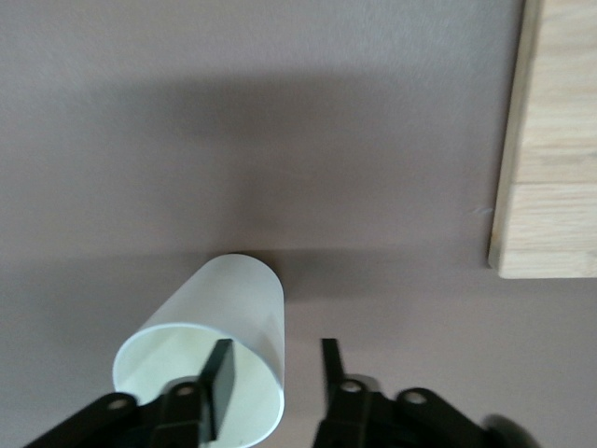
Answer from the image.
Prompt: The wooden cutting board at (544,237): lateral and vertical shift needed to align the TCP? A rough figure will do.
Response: Right: 0.14 metres, up: 0.05 metres.

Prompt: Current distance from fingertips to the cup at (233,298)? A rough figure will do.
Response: Roughly 0.03 metres.

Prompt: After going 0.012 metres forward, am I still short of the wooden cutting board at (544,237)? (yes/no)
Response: Yes.

